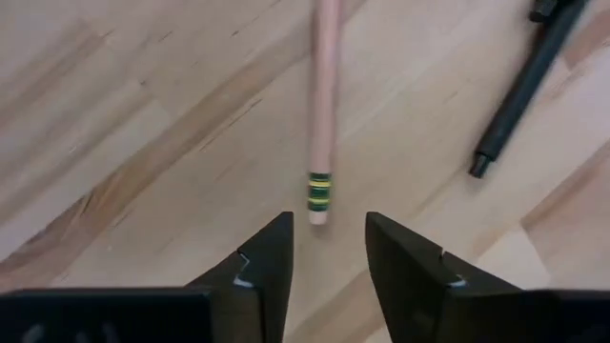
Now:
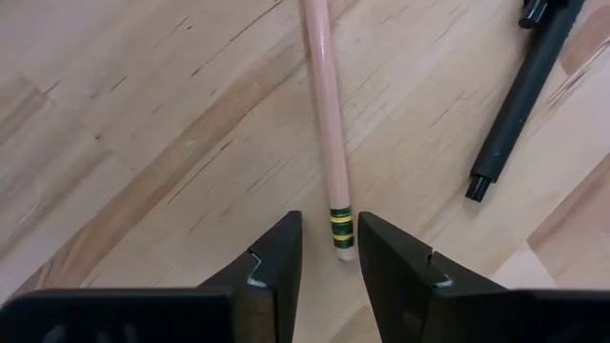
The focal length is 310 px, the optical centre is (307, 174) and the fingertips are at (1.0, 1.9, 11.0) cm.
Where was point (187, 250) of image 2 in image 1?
[213, 196]
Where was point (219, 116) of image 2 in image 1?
[253, 76]
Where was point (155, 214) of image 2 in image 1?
[188, 159]
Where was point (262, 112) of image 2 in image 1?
[289, 78]
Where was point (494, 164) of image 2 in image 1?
[496, 144]
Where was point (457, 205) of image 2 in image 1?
[458, 181]
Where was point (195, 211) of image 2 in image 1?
[224, 160]
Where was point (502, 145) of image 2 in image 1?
[505, 127]
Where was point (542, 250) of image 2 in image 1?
[534, 232]
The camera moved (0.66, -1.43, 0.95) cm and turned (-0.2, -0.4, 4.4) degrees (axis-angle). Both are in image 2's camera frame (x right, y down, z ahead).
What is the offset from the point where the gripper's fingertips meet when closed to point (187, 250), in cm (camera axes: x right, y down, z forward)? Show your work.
In image 1: (213, 196)
Lens distortion: small
Without the rotation = (213, 196) rotated by (0.2, 0.4, -4.4) degrees = (217, 202)
Disparity in y = 202 - 250 = -48 px
Pixels from centre = 202 - 174 = 28 px
Depth = (focal length · move down - pixels from centre · move ahead) / disparity = (310 · (-1.43) - 28 · 0.95) / (-48) = (-443.3 - 26.6) / (-48) = -469.9 / (-48) = 9.8 cm
Right of the camera = (x - centre x) · depth / focal length = (187 - 307) · 9.8 / 310 = -3.8 cm
Down from the camera = (y - centre y) · depth / focal length = (250 - 174) · 9.8 / 310 = 2.4 cm
Offset = (right, down, depth) - fingertips = (-3.8, 2.4, 9.8) - (1.0, 1.9, 11.0) = (-4.8, 0.5, -1.2) cm
Between the fingers? maybe
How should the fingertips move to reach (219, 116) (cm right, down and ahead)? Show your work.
In image 1: (253, 76)
Lens distortion: small
Without the rotation = (253, 76) rotated by (0.2, 0.4, -4.4) degrees = (248, 79)
Disparity in y = 79 - 116 = -37 px
Pixels from centre = 79 - 174 = -95 px
Depth = (focal length · move down - pixels from centre · move ahead) / disparity = (310 · (-1.43) - (-95) · 0.95) / (-37) = (-443.3 - (-90.25)) / (-37) = -353.05 / (-37) = 9.5 cm
Right of the camera = (x - centre x) · depth / focal length = (219 - 307) · 9.5 / 310 = -2.7 cm
Down from the camera = (y - centre y) · depth / focal length = (116 - 174) · 9.5 / 310 = -1.8 cm
Offset = (right, down, depth) - fingertips = (-2.7, -1.8, 9.5) - (1.0, 1.9, 11.0) = (-3.7, -3.7, -1.5) cm
Between the fingers? no
